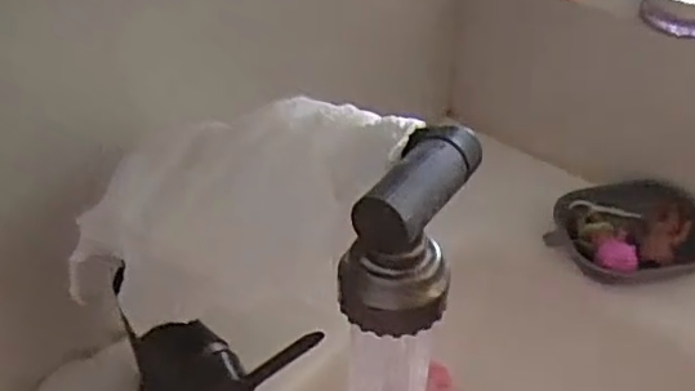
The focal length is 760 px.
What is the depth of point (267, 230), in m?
0.365
